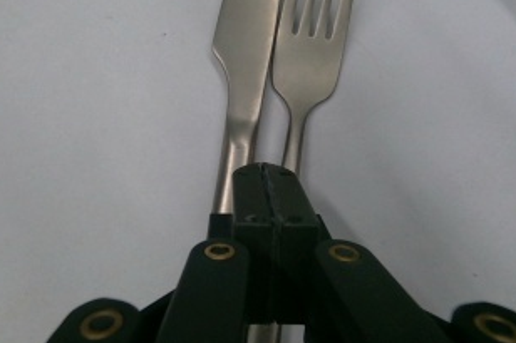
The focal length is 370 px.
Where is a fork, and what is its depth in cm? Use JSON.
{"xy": [309, 47], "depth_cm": 12.6}
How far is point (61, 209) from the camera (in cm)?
11.9
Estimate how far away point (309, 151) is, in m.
0.12
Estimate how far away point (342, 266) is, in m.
0.07
